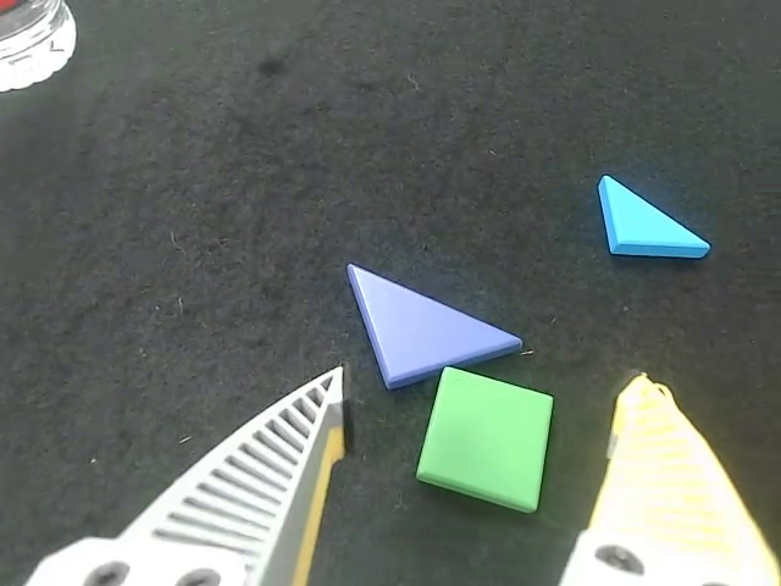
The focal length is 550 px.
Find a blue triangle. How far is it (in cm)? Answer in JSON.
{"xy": [640, 222], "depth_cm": 20.6}
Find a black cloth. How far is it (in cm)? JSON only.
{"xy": [184, 145], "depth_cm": 23.4}
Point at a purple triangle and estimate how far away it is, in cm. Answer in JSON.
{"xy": [421, 329], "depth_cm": 18.3}
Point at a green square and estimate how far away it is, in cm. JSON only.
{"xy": [486, 440], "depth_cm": 16.3}
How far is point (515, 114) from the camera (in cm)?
24.6
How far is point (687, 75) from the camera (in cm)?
26.1
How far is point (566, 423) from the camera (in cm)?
17.6
